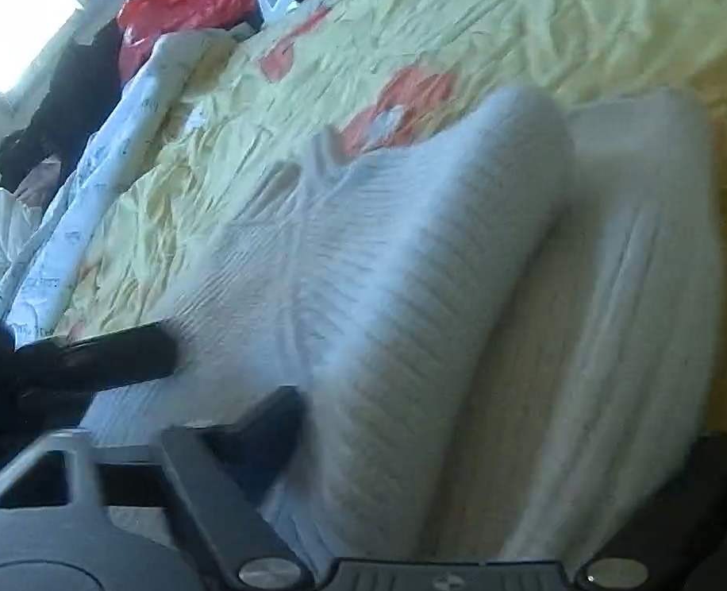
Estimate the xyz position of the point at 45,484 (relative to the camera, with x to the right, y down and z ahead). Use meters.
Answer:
(-0.048, 0.028, 0.075)

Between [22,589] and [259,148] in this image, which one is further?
[259,148]

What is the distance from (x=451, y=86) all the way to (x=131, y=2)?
39.93 inches

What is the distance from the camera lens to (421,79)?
0.339 meters

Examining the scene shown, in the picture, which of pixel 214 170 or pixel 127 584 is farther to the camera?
pixel 214 170

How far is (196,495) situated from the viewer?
0.075 metres

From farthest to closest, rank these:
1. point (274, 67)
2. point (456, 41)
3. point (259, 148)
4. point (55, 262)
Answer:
1. point (55, 262)
2. point (274, 67)
3. point (259, 148)
4. point (456, 41)

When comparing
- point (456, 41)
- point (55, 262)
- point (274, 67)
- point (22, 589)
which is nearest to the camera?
point (22, 589)

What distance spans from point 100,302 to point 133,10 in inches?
29.72

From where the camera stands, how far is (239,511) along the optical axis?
7.2 centimetres

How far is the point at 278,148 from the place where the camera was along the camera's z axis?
1.481 feet

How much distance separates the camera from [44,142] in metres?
1.090

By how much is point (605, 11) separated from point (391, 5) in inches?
9.88

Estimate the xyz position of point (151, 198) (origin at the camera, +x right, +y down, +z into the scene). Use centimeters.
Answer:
(-22.6, -9.8, 58.9)

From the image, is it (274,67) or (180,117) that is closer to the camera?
(274,67)

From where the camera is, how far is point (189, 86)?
2.630 ft

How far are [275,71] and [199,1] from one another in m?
0.545

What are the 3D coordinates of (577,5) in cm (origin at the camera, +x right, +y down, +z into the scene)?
(10.6, -14.8, 25.9)

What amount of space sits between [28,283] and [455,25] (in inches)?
26.51

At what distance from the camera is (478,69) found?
11.62 inches

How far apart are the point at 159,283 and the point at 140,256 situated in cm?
8.8

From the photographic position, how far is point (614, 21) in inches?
9.00

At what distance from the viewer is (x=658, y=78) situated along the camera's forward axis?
0.189m
